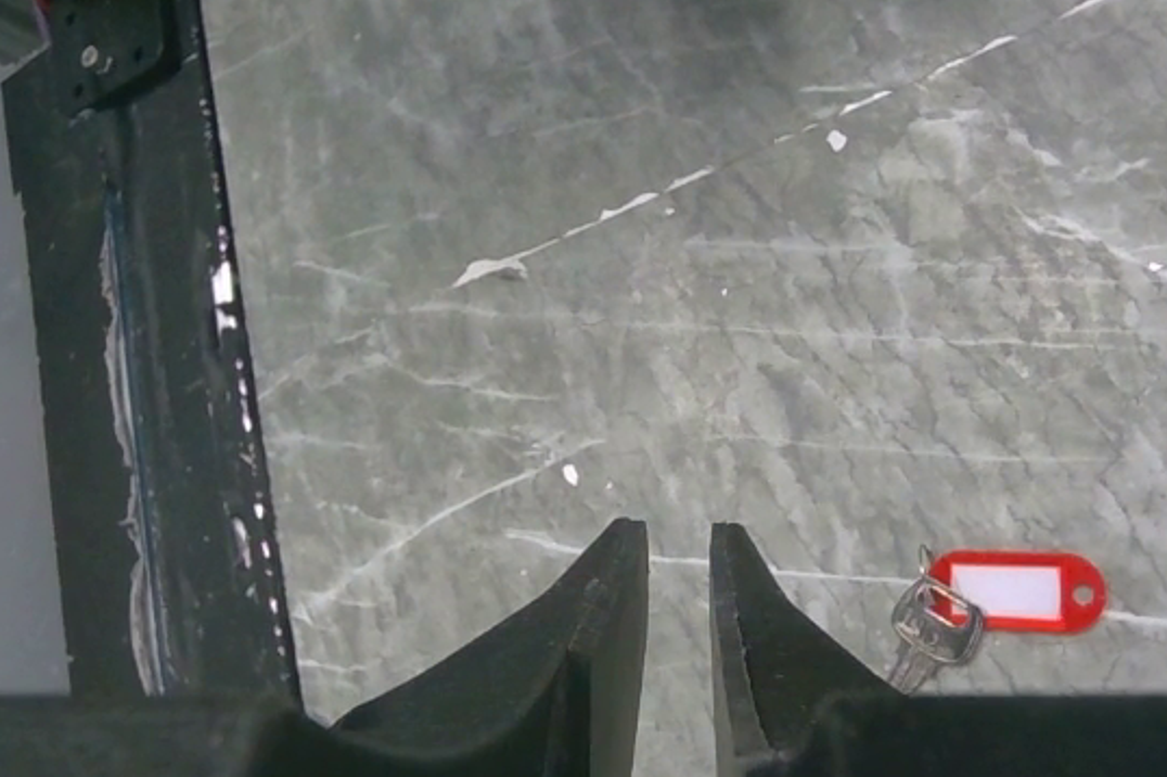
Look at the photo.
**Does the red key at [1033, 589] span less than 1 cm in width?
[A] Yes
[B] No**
[B] No

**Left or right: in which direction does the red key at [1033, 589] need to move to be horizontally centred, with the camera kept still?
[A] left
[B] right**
[A] left

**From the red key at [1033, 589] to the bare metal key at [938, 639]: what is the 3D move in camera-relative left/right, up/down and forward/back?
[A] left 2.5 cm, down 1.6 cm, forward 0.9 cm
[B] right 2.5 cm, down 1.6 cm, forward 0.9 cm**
[A] left 2.5 cm, down 1.6 cm, forward 0.9 cm

